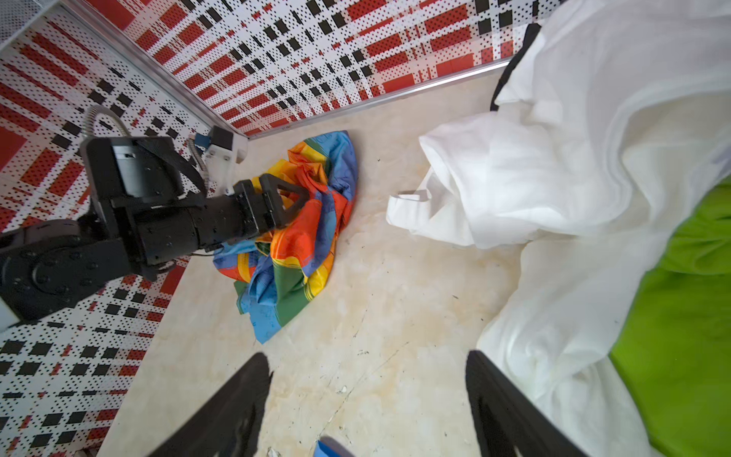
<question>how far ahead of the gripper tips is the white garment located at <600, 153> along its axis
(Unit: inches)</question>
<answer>approx. 1.5 inches</answer>
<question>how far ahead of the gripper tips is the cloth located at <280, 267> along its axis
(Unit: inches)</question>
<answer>approx. 8.8 inches</answer>
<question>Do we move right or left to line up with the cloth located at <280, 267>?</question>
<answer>left</answer>
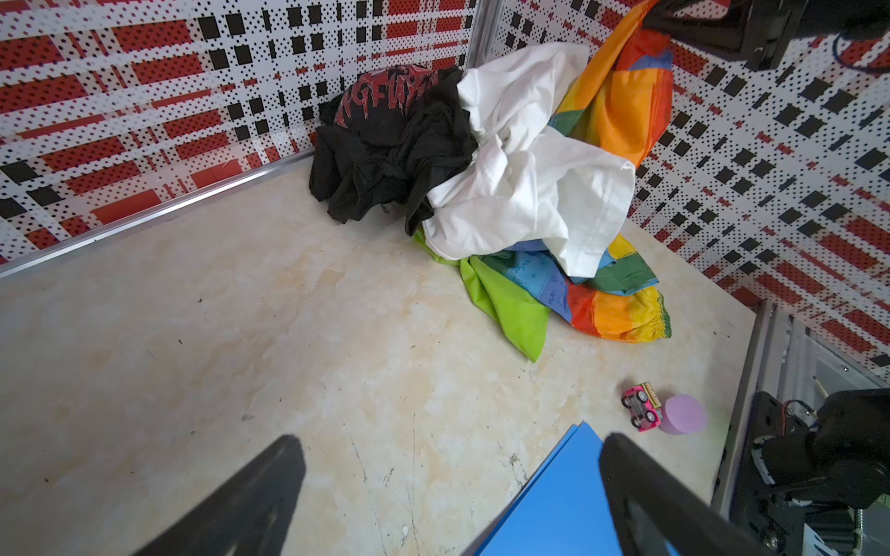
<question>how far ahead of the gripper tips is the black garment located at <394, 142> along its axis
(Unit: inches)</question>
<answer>approx. 15.5 inches</answer>
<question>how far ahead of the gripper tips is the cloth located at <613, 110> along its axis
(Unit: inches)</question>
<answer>approx. 11.2 inches</answer>
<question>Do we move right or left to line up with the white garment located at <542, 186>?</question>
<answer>right</answer>
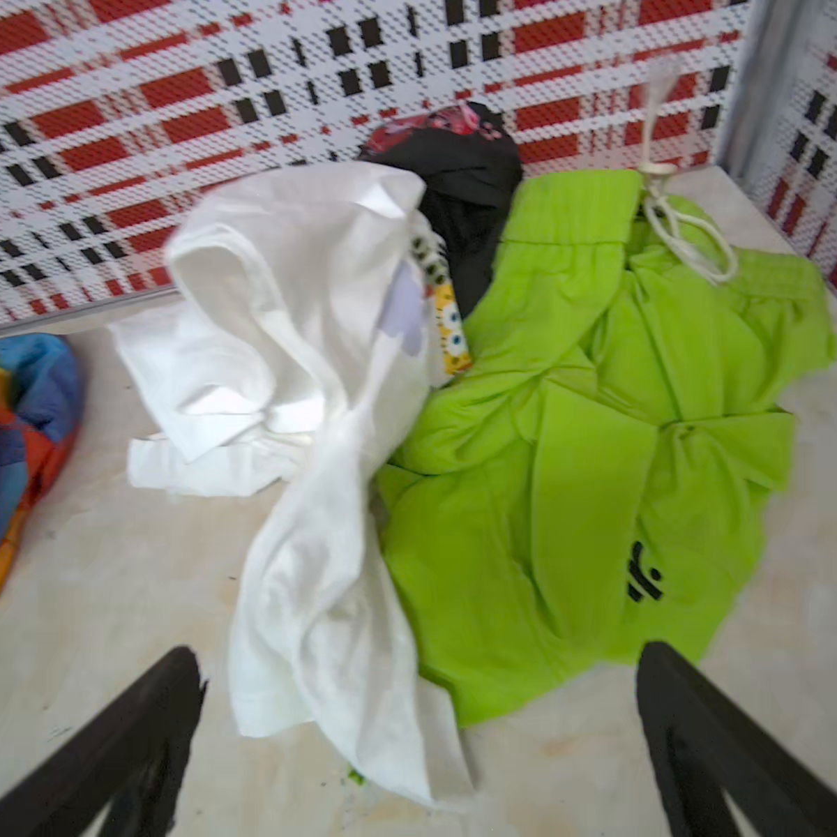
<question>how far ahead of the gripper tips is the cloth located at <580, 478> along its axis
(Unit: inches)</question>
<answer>approx. 6.7 inches</answer>
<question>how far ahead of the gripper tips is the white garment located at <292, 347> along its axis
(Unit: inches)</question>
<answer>approx. 5.3 inches</answer>
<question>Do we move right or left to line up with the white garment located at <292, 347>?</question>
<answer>left</answer>
